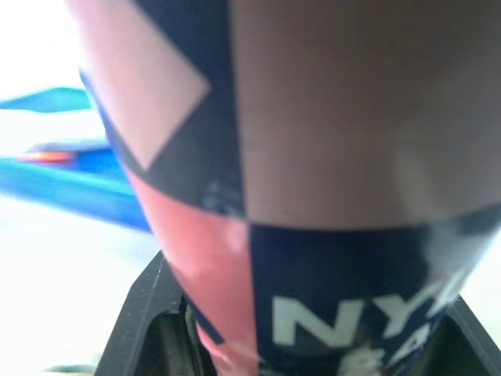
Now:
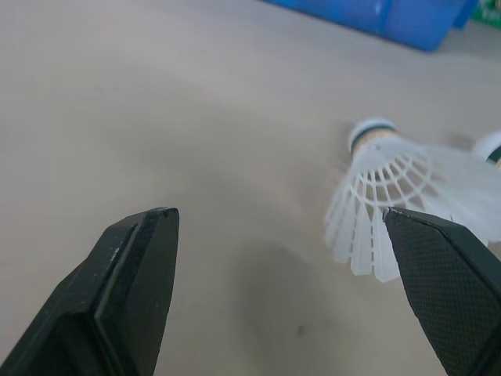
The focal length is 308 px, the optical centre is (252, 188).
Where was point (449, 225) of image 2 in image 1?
on the gripper
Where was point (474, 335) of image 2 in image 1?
on the gripper
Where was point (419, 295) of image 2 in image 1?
on the gripper
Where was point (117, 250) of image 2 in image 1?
on the gripper
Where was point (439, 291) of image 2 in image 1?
on the gripper
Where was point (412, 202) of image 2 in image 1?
out of view
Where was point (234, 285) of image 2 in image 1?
out of view
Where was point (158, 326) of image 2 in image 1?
on the gripper
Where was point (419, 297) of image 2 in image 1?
on the gripper
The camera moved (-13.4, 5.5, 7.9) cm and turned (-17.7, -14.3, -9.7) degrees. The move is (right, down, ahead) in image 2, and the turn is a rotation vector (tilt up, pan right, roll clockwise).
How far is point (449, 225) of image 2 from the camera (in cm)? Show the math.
In image 1: it moves with the camera, so can't triangulate
Depth ~ 7.6 cm
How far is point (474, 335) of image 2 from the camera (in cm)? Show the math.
In image 1: it moves with the camera, so can't triangulate
Depth ~ 6.2 cm
